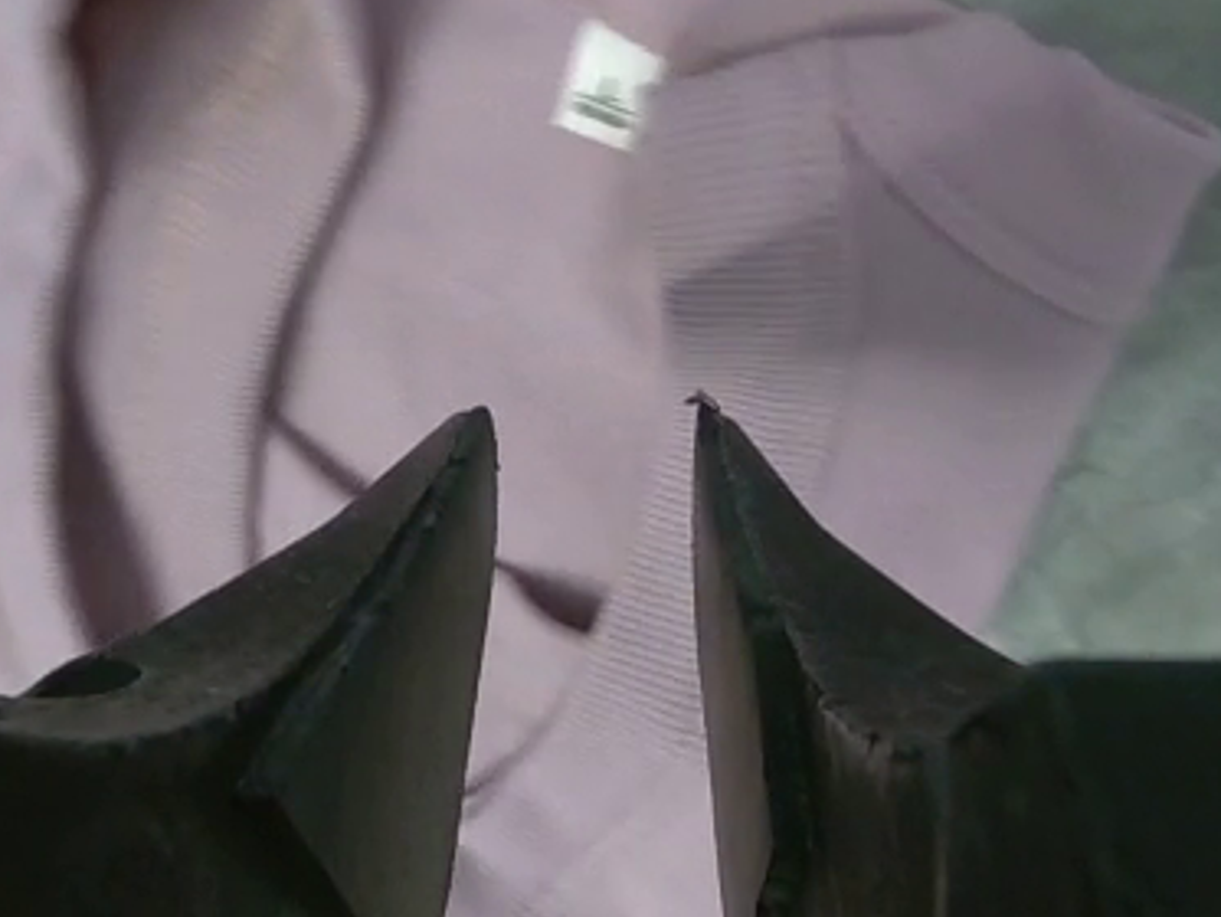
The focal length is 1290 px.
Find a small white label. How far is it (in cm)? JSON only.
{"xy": [613, 73], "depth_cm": 17.9}
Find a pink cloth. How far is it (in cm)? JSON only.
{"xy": [263, 214], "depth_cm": 19.5}
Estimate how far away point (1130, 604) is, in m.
0.181
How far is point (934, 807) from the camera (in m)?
0.046
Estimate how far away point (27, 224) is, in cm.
19.2
